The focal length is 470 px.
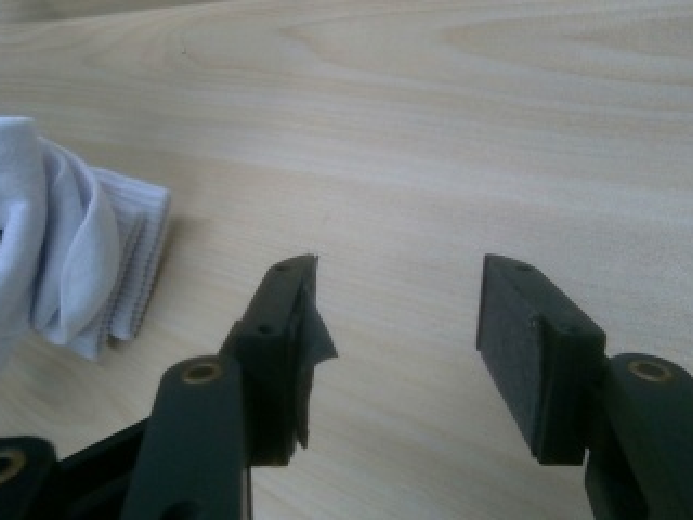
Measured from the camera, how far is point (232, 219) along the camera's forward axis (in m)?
0.20

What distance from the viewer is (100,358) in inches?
8.51

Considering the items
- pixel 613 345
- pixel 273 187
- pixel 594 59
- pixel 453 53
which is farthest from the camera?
pixel 273 187

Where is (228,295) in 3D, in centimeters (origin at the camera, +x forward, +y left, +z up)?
(19.4, 4.8, -1.5)

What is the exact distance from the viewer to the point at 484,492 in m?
0.14

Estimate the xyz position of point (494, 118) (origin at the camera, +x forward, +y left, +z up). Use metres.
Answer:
(0.165, -0.052, 0.050)

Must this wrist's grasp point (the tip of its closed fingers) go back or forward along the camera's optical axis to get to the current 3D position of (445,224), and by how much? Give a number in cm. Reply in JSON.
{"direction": "forward", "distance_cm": 5.0}

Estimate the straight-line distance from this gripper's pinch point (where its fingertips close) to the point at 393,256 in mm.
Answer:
56

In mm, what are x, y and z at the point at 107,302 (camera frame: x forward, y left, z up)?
(202, 102, -18)

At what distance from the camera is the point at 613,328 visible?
132 millimetres

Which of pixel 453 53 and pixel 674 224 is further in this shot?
pixel 453 53

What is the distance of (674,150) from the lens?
0.449ft

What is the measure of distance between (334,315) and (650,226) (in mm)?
105

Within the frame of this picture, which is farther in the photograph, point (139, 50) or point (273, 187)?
point (139, 50)

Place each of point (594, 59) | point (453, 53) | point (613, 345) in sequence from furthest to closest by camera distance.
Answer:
point (453, 53) → point (594, 59) → point (613, 345)

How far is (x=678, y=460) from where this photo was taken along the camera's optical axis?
5.0cm

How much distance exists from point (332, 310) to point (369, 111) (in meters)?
0.08

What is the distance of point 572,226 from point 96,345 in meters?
0.20

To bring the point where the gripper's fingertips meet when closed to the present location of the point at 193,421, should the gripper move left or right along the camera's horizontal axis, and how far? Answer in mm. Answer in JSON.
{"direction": "left", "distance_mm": 30}

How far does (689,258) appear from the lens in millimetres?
129

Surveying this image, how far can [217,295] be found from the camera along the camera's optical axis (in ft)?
0.65

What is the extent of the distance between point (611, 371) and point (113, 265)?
0.589 ft

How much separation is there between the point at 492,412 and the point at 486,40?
0.13m

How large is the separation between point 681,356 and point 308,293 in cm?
10.3

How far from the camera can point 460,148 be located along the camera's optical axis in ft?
0.55

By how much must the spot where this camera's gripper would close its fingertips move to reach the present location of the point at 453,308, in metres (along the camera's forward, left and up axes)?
(0.042, -0.024, -0.010)
